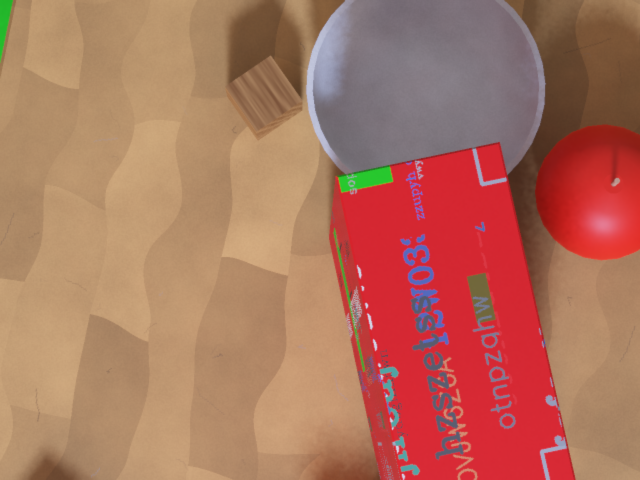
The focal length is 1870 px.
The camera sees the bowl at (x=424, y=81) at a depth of 0.928 m.
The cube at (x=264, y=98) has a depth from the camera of 0.903 m.
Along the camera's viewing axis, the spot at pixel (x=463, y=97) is 0.927 m out.
